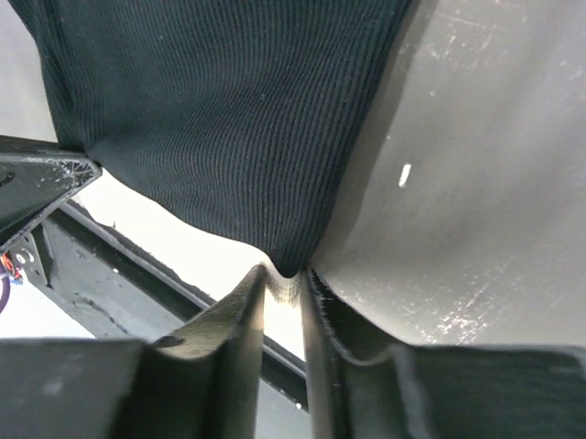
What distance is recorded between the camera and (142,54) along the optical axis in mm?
129

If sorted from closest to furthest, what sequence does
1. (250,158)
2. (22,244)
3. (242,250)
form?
(250,158) → (242,250) → (22,244)

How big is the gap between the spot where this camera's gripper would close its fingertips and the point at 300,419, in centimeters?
11.6

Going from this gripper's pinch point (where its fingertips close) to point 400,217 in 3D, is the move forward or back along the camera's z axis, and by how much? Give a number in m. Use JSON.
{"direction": "back", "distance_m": 0.033}

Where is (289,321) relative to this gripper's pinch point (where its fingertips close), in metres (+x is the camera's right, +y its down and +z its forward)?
(0.002, 0.027, 0.023)

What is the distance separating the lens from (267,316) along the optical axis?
180mm

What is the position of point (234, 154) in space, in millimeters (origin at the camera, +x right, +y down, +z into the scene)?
(-20, -23, 121)

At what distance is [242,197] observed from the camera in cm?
12.7

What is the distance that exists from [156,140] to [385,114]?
0.286 ft

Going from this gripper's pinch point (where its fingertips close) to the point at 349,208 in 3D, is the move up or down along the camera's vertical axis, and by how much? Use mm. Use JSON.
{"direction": "up", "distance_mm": 25}

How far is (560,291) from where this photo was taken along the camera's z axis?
10.2cm

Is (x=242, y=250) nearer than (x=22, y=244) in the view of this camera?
Yes

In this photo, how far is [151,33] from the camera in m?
0.123

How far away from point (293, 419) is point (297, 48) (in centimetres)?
20.5

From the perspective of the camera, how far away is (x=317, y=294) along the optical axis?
0.108 m

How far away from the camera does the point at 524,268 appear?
0.104 m

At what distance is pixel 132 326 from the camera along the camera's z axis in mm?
269

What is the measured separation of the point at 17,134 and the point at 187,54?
6.81 inches

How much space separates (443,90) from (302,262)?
75mm

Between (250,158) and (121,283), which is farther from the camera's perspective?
(121,283)

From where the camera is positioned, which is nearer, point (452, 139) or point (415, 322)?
point (452, 139)

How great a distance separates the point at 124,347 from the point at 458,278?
0.357 ft

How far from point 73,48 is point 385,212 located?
14.2cm

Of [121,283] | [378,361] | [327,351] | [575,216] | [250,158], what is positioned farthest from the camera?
[121,283]

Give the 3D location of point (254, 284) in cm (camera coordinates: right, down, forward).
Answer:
(-1.3, 2.0, 11.7)

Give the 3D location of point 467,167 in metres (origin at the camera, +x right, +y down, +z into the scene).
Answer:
(0.048, -0.015, 0.099)

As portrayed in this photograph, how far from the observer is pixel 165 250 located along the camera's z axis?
0.641 feet
